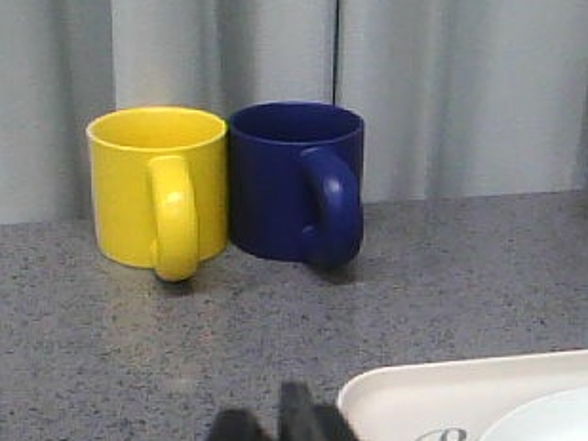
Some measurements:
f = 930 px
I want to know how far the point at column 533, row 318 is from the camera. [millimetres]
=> 533 mm.
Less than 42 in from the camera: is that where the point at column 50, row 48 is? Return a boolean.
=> True
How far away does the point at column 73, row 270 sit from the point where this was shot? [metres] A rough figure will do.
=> 0.59 m.
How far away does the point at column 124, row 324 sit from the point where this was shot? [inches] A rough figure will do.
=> 21 in.
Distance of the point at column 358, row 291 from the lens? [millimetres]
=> 562 mm.
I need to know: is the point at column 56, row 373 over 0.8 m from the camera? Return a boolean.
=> False
